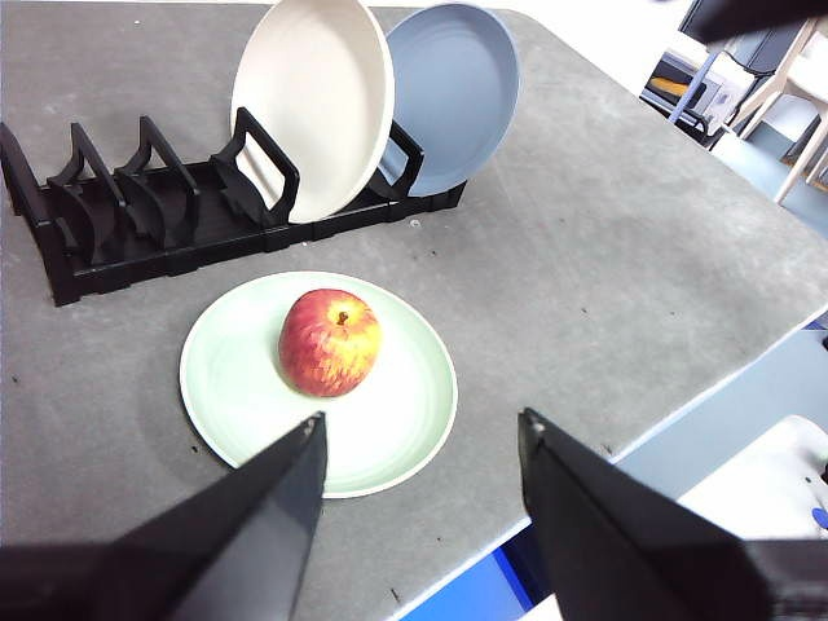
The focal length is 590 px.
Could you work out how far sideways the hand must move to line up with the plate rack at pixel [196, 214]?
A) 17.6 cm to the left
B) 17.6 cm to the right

A

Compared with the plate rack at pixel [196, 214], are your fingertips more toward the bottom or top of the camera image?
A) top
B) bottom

B

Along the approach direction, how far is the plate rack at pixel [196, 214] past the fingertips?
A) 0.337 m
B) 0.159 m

A

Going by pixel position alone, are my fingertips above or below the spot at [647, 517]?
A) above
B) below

A

